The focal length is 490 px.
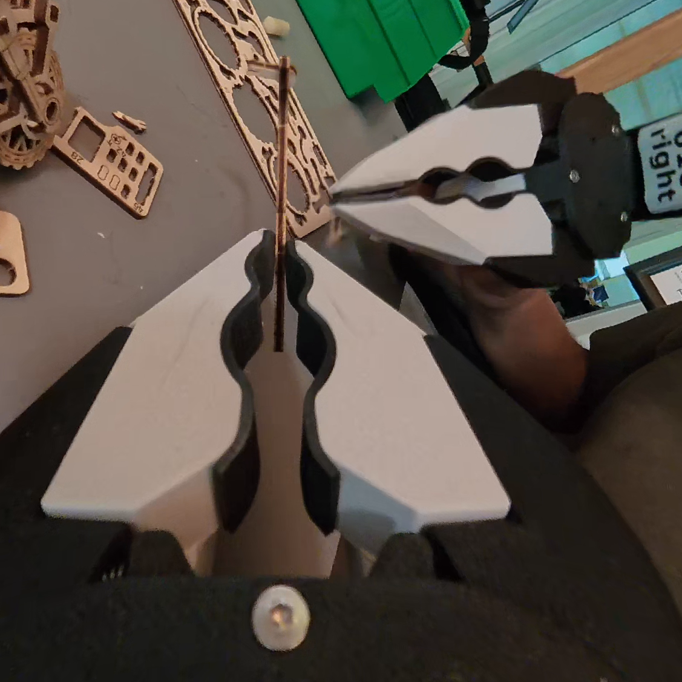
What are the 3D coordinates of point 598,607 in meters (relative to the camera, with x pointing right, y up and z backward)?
(0.028, -0.029, -0.062)

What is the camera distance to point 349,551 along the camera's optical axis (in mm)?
208

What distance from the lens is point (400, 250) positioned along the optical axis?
36.5 cm

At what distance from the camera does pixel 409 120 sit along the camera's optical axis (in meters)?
2.037

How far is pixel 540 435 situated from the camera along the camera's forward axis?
81 mm

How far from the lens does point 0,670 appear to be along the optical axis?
47 millimetres

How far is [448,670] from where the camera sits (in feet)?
0.171

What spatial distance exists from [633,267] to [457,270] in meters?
0.597

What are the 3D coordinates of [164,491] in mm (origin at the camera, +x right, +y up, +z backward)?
(-24, -20, -67)

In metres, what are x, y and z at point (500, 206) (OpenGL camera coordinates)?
(0.061, 0.054, -0.191)

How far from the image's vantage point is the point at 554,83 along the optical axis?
0.670 ft

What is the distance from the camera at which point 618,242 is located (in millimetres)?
233

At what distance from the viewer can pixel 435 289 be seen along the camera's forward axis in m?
0.370
